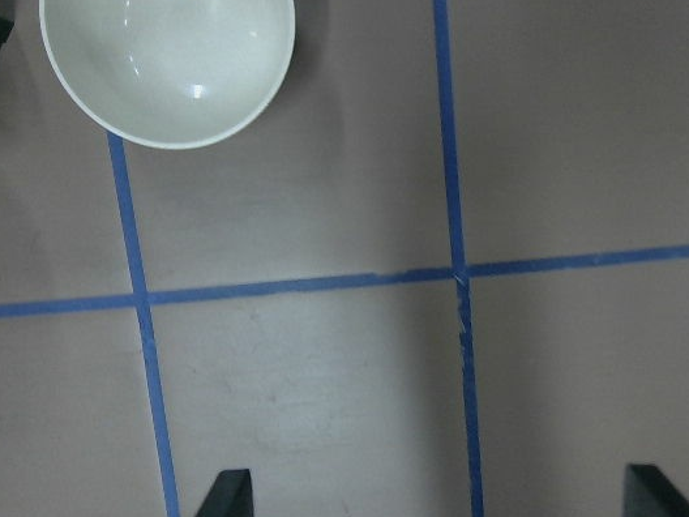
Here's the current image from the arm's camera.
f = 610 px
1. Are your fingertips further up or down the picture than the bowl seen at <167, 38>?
The fingertips are further down in the picture.
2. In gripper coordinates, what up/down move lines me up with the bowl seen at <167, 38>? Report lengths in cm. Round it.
It's 18 cm up.
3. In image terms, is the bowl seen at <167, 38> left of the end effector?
yes
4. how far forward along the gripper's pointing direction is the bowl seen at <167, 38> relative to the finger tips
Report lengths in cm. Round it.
It's 29 cm.
